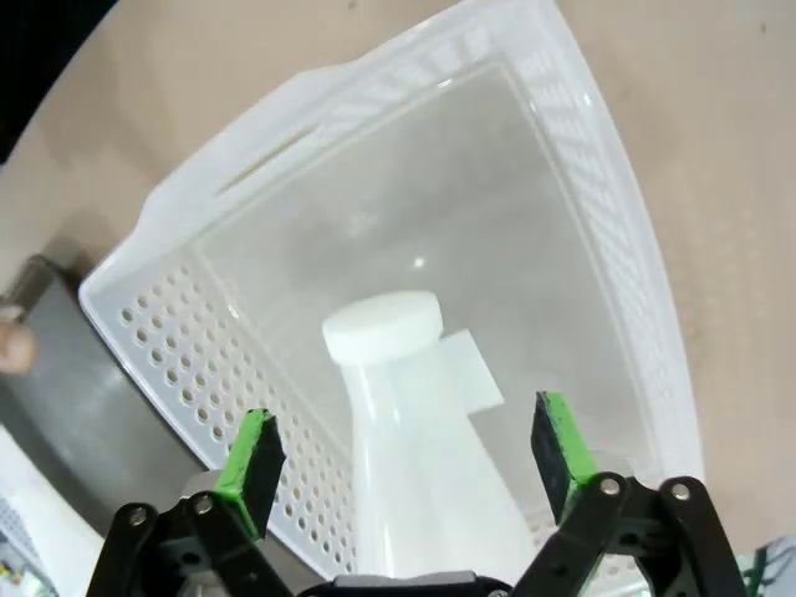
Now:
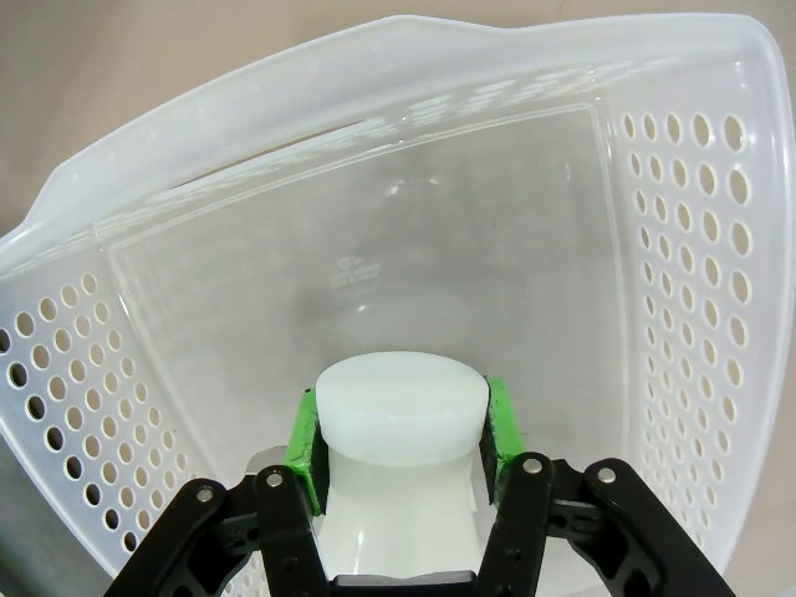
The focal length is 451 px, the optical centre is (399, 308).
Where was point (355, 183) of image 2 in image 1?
[348, 162]
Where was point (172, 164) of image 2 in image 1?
[213, 178]
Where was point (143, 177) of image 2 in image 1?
[200, 188]
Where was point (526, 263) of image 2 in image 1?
[485, 190]
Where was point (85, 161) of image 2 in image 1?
[166, 187]
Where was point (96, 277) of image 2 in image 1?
[189, 266]
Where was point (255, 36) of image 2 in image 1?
[257, 81]
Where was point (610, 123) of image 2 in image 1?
[520, 70]
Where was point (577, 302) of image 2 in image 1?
[536, 213]
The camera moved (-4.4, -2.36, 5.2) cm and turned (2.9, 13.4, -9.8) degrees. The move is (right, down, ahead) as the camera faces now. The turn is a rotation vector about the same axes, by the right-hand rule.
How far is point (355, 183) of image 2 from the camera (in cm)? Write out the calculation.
Same point in image 1: (348, 162)
Lens distortion: small
Without the rotation = (348, 162) rotated by (-2.9, -13.4, 9.8) degrees = (264, 164)
Disparity in x = 264 - 355 = -91 px
Pixels from centre = 264 - 399 = -135 px
Depth = (focal length × move right - pixels from centre × move ahead) / disparity = (451 × (-4.4) - (-135) × 5.2) / (-91) = (-1984.4 - (-702)) / (-91) = -1282.4 / (-91) = 14.1 cm
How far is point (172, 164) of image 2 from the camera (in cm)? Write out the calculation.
Same point in image 1: (213, 178)
Lens distortion: too large to triangulate
Estimated depth ≈ 7.0 cm
